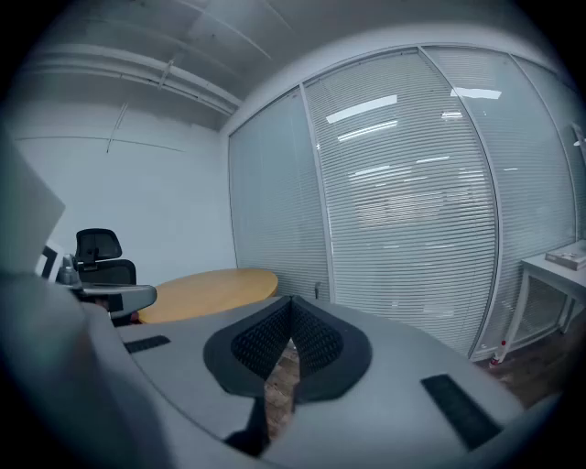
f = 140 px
(1) What's the camera depth reading for the handle located at (317,289)? Round it. Don't use digits.
Solution: Eighty-seven centimetres
(2) Estimate the real-world distance between the handle located at (317,289) and the surface at (182,140). Round it. Don't use digits.
Solution: Two hundred six centimetres
(3) If I'm looking through this camera, how far away is the surface at (251,165)? Round it. Don't use digits.
Solution: One hundred twenty-one centimetres
